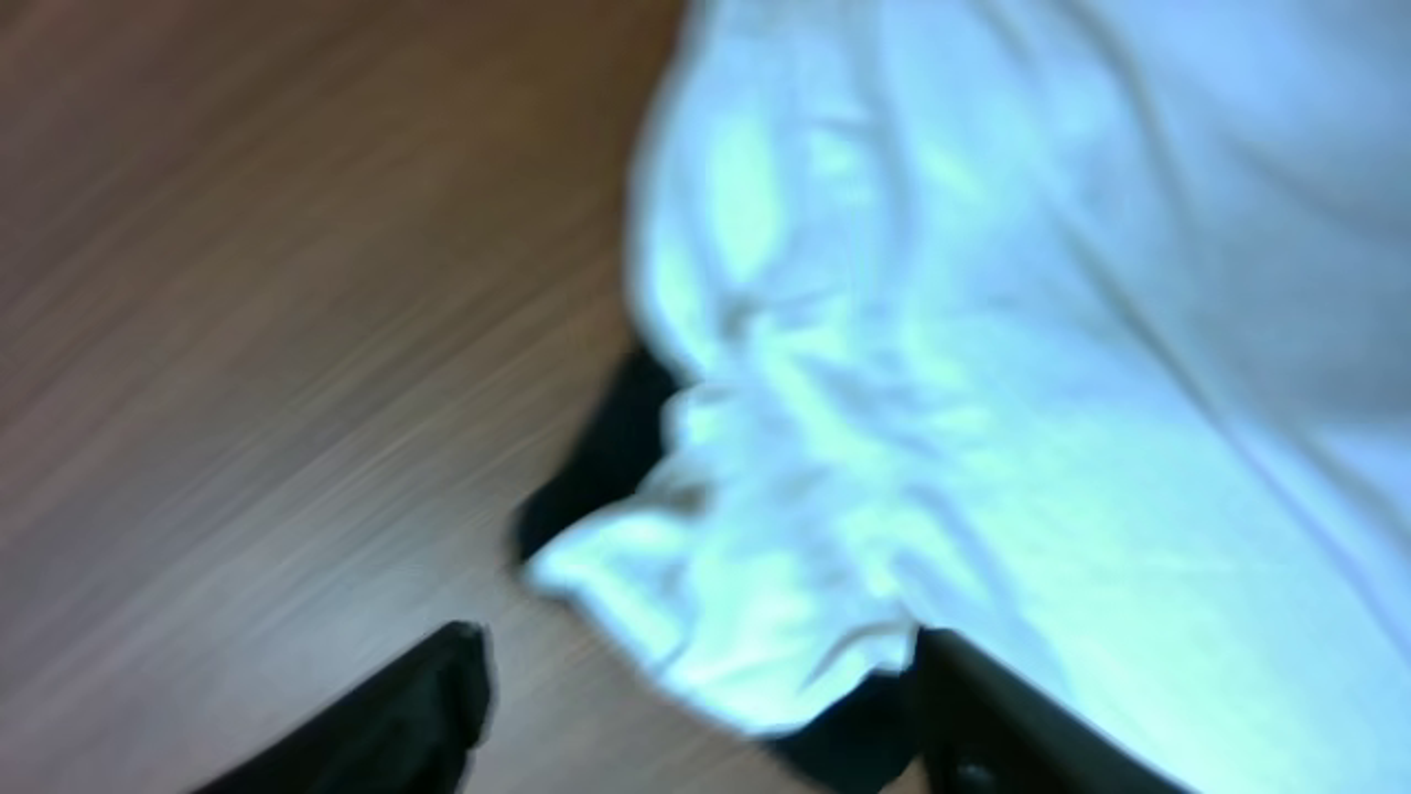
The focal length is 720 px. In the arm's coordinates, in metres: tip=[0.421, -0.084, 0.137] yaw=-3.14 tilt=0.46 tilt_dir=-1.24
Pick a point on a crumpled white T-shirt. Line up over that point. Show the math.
Crumpled white T-shirt: pixel (1037, 331)
Where the gripper would land: (767, 507)
Offset right in the image ~ 0.082 m
Offset up in the image ~ 0.057 m
Image right, in the arm's axes = (cos(yaw), sin(yaw)) = (cos(-3.14), sin(-3.14)) = (-1.000, -0.002)
Image up, in the arm's axes = (-sin(yaw), cos(yaw)) = (0.002, -1.000)
Move = offset right * image right + offset up * image up = 0.082 * (-1.000, -0.002) + 0.057 * (0.002, -1.000) = (-0.082, -0.057) m
New position = tip + move = (0.421, -0.084) + (-0.082, -0.057) = (0.339, -0.141) m
Length of the move = sqrt((-0.082)**2 + (-0.057)**2) = 0.100 m
Lined up already (within 0.02 m)? 0.100 >= 0.02, so no
